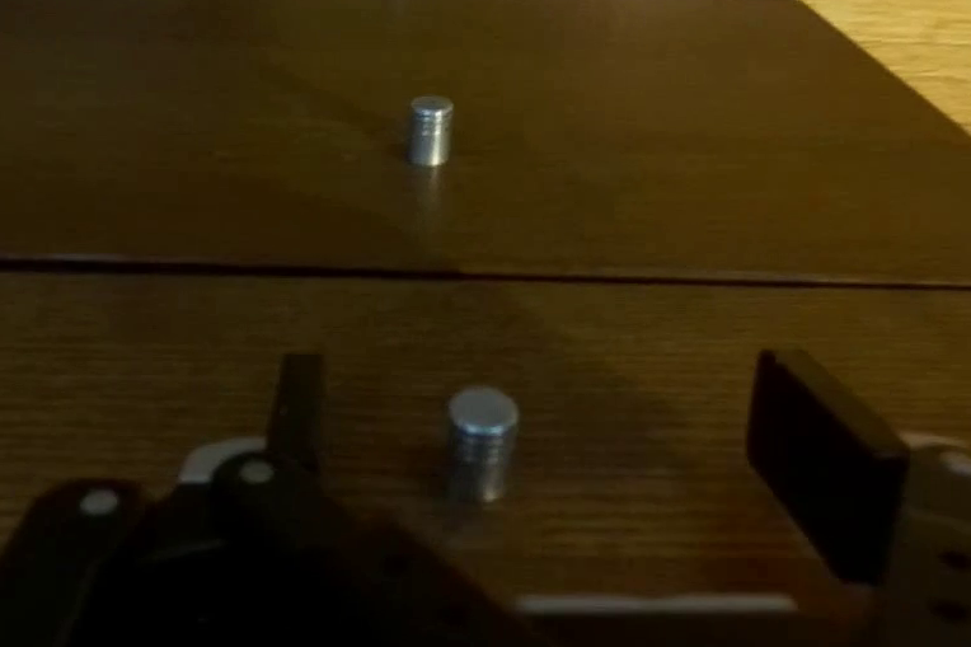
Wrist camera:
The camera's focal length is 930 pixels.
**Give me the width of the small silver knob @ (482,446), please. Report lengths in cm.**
Looks like 1.1 centimetres.

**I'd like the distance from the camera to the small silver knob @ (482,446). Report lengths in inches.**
Maybe 6.1 inches.

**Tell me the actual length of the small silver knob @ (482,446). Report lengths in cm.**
Probably 2.0 centimetres.

